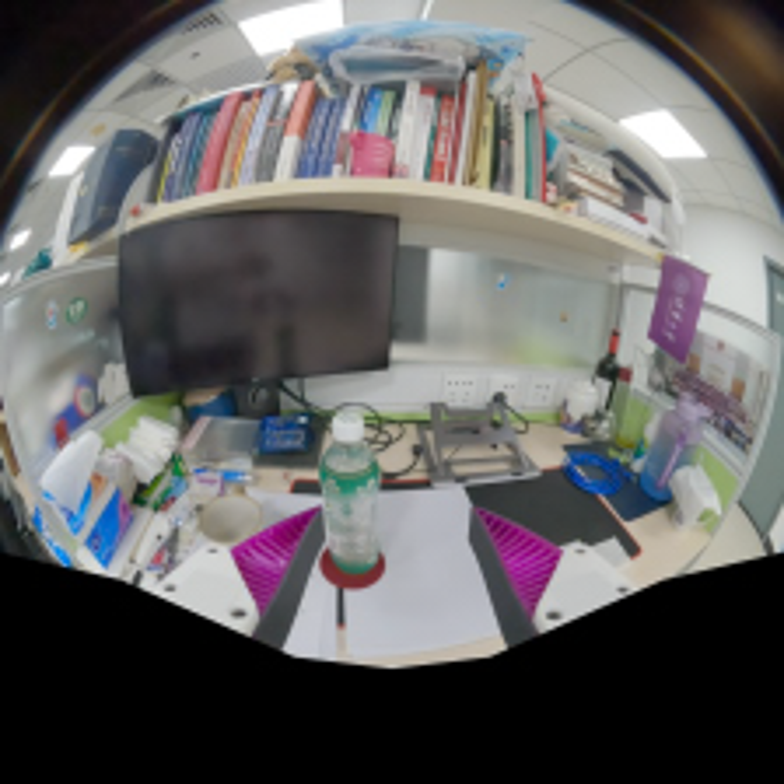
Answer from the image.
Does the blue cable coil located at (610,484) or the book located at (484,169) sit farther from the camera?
The blue cable coil
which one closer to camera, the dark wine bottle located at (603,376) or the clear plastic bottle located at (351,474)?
The clear plastic bottle
